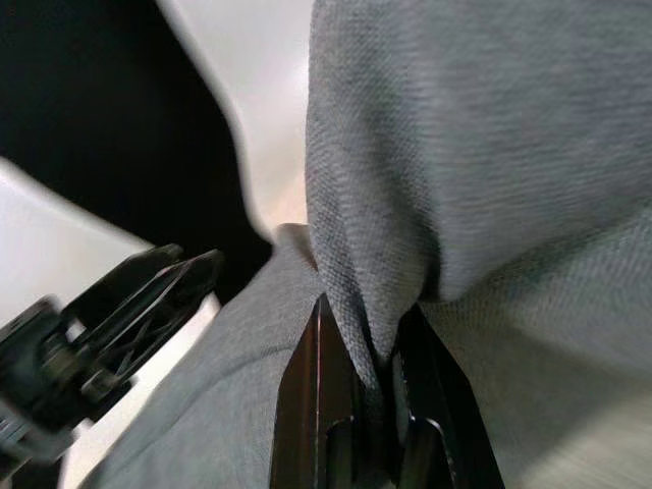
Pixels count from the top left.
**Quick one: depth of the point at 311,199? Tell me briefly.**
It's about 7.4 cm away.

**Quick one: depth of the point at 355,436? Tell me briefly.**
It's about 6.7 cm away.

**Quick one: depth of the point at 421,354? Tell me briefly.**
It's about 7.3 cm away.

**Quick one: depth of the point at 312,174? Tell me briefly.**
It's about 7.2 cm away.

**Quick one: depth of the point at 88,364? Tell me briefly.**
It's about 16.6 cm away.

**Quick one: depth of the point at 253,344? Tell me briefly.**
It's about 12.3 cm away.

